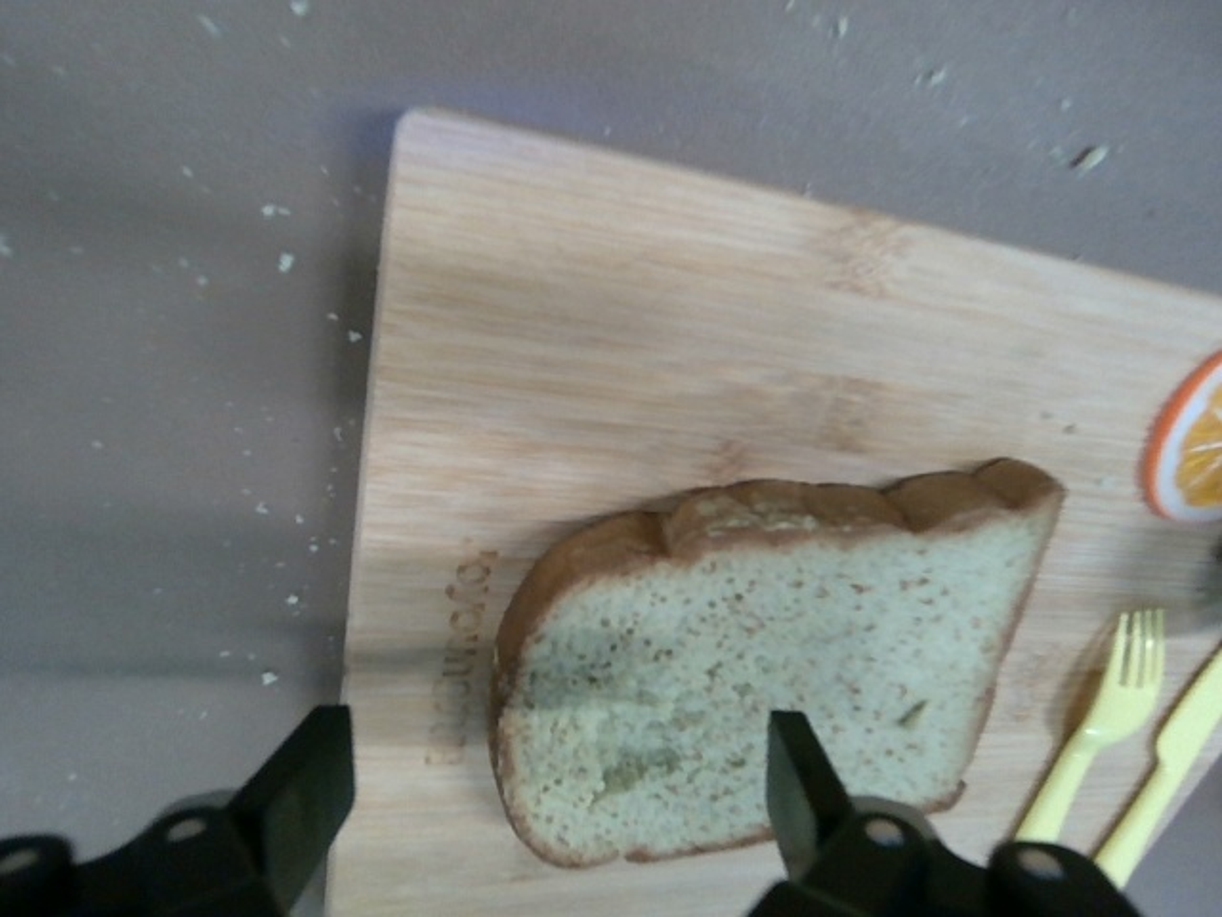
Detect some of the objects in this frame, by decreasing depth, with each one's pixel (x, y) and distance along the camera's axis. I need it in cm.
- yellow knife: [1182, 736], 26.7 cm
- yellow fork: [1131, 682], 23.3 cm
- bread slice: [642, 663], 17.4 cm
- wooden cutting board: [566, 335], 15.2 cm

